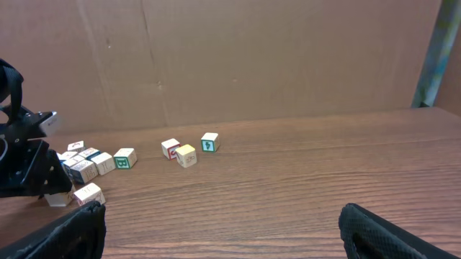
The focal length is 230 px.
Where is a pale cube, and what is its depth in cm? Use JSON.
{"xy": [103, 160], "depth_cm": 44.8}
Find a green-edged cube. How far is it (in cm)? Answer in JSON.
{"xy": [210, 139], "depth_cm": 49.0}
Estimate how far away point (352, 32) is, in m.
0.54
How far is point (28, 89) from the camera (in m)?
0.60
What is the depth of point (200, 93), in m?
0.60
